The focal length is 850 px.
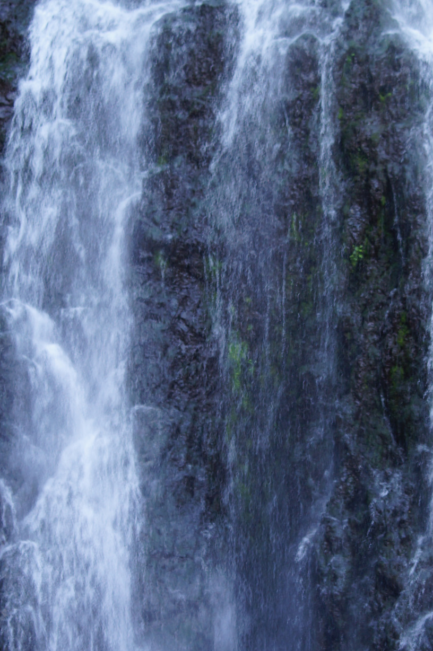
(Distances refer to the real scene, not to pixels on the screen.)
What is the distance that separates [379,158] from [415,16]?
255cm

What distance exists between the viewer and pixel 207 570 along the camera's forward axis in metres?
11.9

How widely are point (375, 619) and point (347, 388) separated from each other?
3179 mm

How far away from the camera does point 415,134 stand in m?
12.1

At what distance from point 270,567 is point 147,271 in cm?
481

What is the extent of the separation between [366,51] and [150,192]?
3.89 metres

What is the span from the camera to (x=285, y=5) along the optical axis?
1388 cm

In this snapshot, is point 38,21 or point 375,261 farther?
point 38,21

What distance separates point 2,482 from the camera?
38.0 feet

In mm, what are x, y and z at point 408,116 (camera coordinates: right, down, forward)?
(2771, -3011, 12315)

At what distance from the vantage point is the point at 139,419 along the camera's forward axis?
12387mm

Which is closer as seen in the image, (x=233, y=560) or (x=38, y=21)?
(x=233, y=560)

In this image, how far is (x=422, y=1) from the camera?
43.4 ft

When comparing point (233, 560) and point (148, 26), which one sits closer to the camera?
point (233, 560)

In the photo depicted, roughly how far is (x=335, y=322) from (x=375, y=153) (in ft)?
8.23

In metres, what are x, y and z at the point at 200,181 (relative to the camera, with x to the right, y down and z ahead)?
(-0.24, -2.23, 13.34)

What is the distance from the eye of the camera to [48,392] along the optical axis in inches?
486

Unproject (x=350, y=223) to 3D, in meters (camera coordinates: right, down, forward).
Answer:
(1.95, -1.47, 12.36)

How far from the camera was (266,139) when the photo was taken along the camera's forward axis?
13.3m

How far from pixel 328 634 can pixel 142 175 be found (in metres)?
7.46

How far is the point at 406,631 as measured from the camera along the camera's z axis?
1036cm
